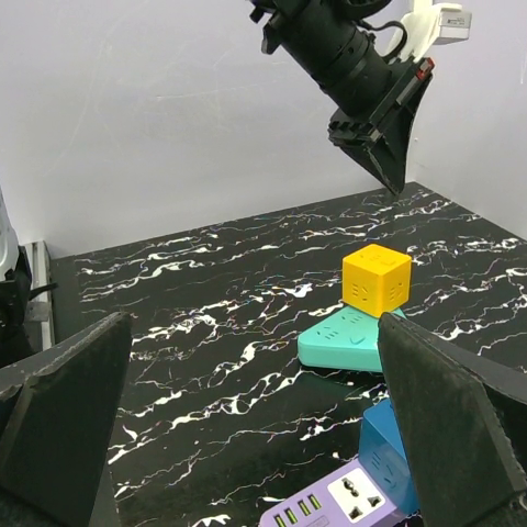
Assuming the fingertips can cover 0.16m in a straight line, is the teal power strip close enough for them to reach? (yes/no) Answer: No
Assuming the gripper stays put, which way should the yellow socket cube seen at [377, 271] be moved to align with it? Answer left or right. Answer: Left
